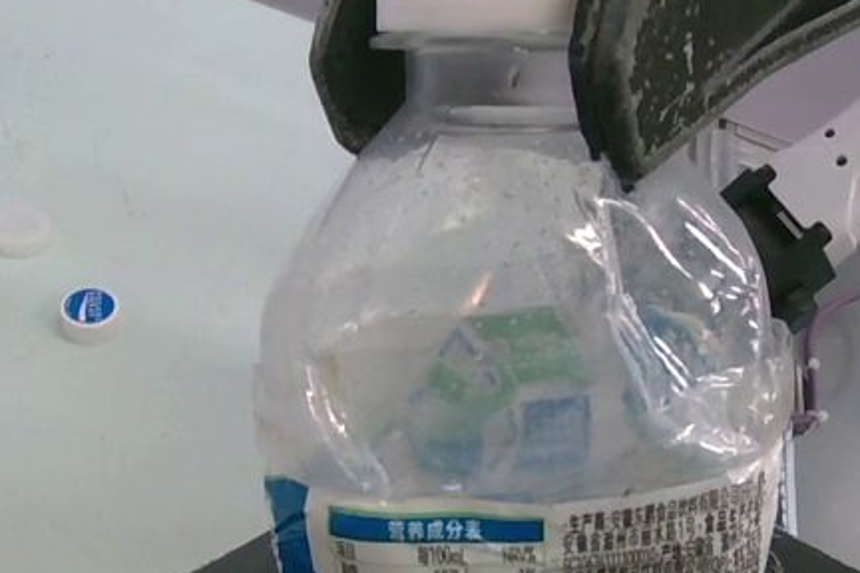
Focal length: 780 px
### From fingertips to the small white cap located at <20, 231>, what's the distance?
(1) 98.4cm
(2) 45.0cm
(2)

### How far is the slim bottle located at <524, 371> from my fingertips?
(1) 4.1cm
(2) 12.3cm
(3) 7.1cm
(3)

